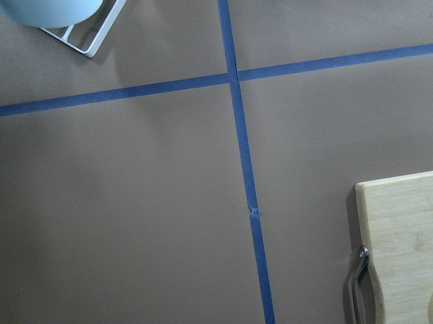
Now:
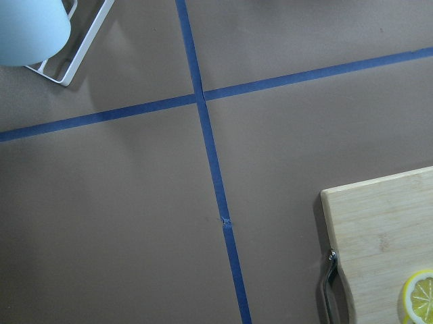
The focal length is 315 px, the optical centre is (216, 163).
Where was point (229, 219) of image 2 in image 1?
[256, 209]
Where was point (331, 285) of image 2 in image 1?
[360, 282]
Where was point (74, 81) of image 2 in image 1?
[100, 52]
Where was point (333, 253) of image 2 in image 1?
[365, 250]
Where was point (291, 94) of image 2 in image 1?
[330, 79]
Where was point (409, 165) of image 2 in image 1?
out of view
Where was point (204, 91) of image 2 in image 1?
[238, 71]
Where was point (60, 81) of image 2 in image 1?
[85, 51]
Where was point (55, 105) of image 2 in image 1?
[78, 77]
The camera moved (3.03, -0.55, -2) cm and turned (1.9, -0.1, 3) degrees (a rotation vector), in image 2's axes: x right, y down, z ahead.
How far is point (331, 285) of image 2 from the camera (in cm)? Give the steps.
Match in image 1: (360, 282)
Lens distortion: small
Corrected for the turn = (360, 282) rotated by (-1.9, 0.1, -3) degrees = (369, 286)
Parallax in x = 369 - 331 = 38 px
Pixels from centre = 369 - 216 = 153 px
Depth = (focal length × move right - pixels from centre × move ahead) / parallax = (315 × 3.03 - 153 × (-2)) / 38 = (954.45 - (-306)) / 38 = 1260.45 / 38 = 33.2 cm
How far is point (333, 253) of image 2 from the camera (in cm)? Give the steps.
Match in image 1: (365, 250)
Lens distortion: small
Corrected for the turn = (365, 250) rotated by (-1.9, 0.1, -3) degrees = (372, 253)
Parallax in x = 372 - 333 = 39 px
Pixels from centre = 372 - 216 = 156 px
Depth = (focal length × move right - pixels from centre × move ahead) / parallax = (315 × 3.03 - 156 × (-2)) / 39 = (954.45 - (-312)) / 39 = 1266.45 / 39 = 32.5 cm
